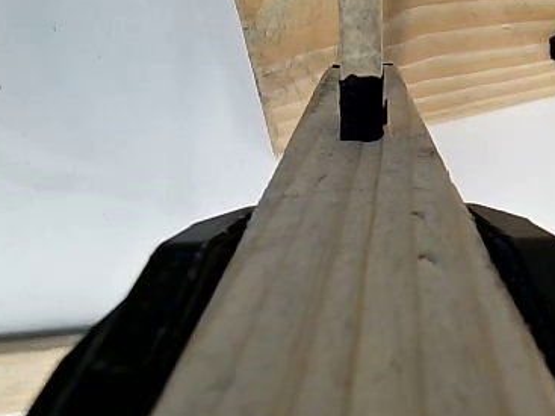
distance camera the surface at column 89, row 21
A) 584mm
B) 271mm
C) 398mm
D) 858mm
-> B) 271mm
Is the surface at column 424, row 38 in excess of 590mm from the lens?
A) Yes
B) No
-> B) No
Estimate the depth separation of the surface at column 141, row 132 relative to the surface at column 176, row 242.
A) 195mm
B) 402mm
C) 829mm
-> A) 195mm
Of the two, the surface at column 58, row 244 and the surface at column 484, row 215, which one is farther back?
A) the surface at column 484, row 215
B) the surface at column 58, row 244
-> B) the surface at column 58, row 244
